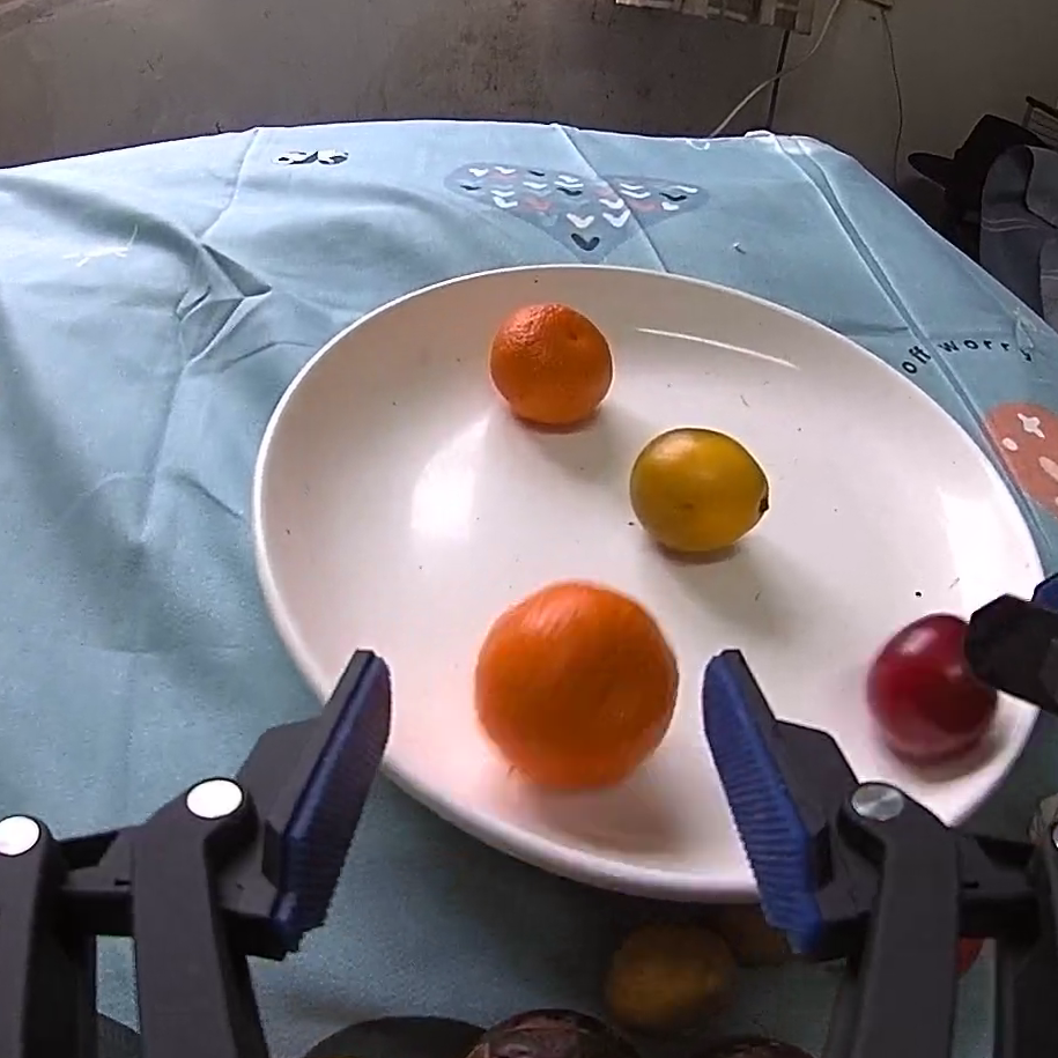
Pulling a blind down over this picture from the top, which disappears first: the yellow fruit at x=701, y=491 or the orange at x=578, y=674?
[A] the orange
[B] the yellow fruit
[B]

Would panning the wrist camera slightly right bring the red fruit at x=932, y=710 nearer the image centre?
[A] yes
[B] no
[A]

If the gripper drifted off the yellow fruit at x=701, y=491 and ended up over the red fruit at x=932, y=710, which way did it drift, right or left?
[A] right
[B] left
[A]

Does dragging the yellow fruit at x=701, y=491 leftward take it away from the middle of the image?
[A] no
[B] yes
[A]

